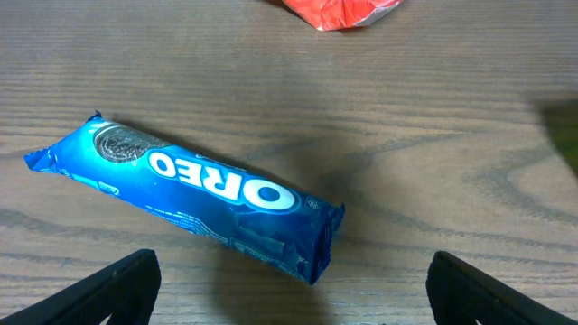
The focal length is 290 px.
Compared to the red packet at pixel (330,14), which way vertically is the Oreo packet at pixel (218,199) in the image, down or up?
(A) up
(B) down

(B)

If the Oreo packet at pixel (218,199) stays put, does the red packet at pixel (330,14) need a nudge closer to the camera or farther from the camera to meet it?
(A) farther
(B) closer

(B)

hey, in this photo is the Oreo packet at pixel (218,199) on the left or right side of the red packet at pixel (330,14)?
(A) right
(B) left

(B)

